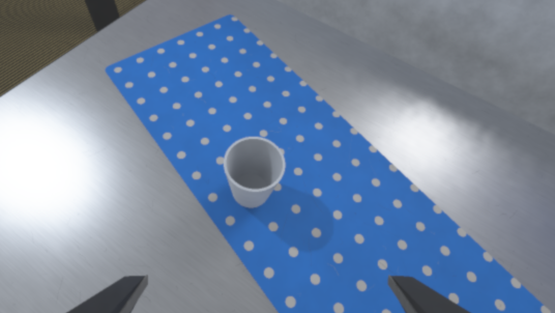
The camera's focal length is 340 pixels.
Is the tool tip left of the cup?
Answer: Nope.
To aim at the point at (x=76, y=301), where should the TCP go, across and up or down? Report lengths in centimetres. Reply in plain English.
Answer: The lateral and vertical move bringing the gripper in line with the point at (x=76, y=301) is 21.0cm left and 14.6cm down.
Is the point at (x=390, y=214) positioned less than 92cm from the arm's fingertips?
Answer: Yep.
how far is the point at (x=202, y=253) away from the gripper tips
Report lengths in centimetres. Reply in plain English.
Answer: The point at (x=202, y=253) sits 30.0cm from the gripper's fingertips.
